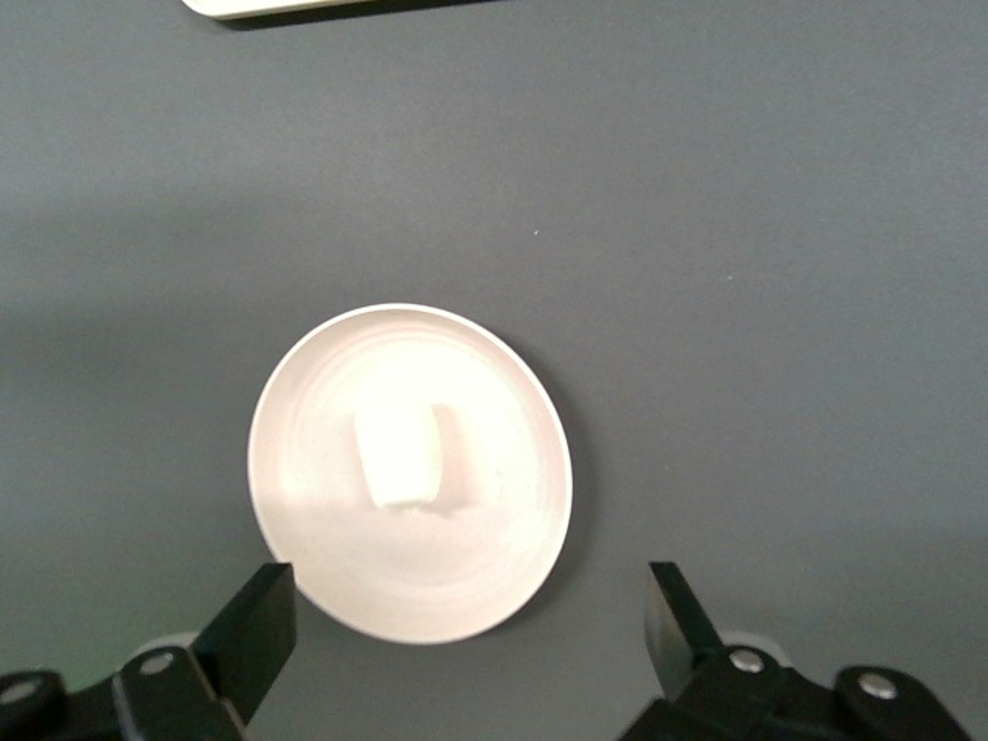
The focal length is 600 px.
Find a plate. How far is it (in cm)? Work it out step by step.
Location: (434, 571)
Opposite edges: (410, 304), (410, 642)
Span in the image = 642 - 304 = 338 px
Physical span ≈ 20.4 cm
Distance from the camera = focal length * physical span / span in the image = 600 * 20.4 / 338 = 36.2 cm
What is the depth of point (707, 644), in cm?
11.3
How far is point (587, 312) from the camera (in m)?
0.338
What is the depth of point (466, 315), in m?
0.354
